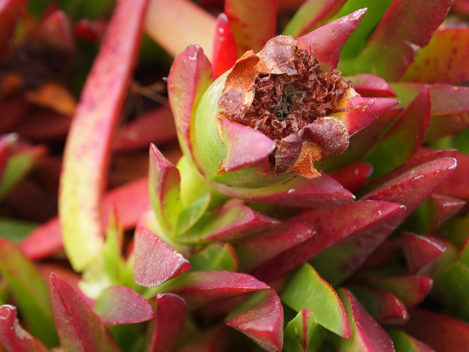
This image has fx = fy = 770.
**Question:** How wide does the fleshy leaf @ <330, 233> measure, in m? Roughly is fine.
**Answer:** about 0.01 metres

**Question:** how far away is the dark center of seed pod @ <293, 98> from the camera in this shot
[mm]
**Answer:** about 151 millimetres

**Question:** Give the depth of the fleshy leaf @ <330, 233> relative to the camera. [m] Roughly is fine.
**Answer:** about 0.17 metres

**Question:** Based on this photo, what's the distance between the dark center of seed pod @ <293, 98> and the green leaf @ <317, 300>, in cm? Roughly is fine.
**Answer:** about 4 centimetres

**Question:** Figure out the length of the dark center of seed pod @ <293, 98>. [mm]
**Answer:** about 21 millimetres

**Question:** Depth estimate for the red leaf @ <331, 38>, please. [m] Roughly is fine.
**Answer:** about 0.15 metres

